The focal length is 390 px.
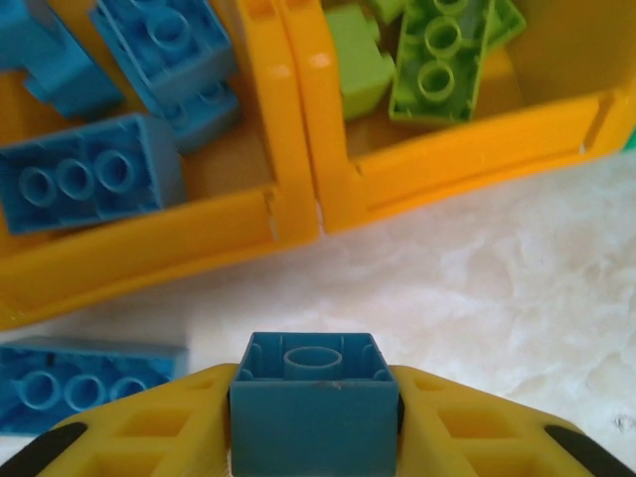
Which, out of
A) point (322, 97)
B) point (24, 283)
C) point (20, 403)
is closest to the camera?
point (322, 97)

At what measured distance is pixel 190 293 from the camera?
166 mm

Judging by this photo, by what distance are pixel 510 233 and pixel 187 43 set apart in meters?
0.153

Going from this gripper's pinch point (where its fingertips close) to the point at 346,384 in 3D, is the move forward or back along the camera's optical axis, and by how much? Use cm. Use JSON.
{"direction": "back", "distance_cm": 1.9}

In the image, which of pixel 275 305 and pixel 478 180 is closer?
pixel 478 180

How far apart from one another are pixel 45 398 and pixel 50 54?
12.4cm

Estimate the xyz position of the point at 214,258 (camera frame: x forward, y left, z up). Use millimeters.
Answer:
(135, 34, -6)

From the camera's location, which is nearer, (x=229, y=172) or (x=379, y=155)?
(x=379, y=155)

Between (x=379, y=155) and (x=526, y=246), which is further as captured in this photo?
(x=526, y=246)

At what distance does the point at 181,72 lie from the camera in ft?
0.435

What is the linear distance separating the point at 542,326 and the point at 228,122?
0.163 m

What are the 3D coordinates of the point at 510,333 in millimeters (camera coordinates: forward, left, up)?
(172, -88, -41)

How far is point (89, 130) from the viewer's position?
128mm

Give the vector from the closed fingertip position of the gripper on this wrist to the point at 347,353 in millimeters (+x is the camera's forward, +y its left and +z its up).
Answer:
(5, -8, 6)

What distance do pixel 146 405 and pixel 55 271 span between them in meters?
0.078

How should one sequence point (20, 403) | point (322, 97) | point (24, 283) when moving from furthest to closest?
point (20, 403) > point (24, 283) > point (322, 97)

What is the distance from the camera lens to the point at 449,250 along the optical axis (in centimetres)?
17.3

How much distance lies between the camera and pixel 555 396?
171 mm

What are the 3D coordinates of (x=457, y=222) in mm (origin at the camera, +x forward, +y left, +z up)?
(175, -65, 9)

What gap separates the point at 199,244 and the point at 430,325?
0.341 ft

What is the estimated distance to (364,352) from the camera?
97 mm

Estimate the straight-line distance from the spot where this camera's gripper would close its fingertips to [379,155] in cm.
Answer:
7.4

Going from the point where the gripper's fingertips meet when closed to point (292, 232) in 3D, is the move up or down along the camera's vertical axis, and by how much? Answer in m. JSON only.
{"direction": "up", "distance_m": 0.038}

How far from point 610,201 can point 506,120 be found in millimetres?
90

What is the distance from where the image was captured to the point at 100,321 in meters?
0.163

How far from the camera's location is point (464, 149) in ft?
0.435

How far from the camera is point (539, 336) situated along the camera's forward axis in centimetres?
17.2
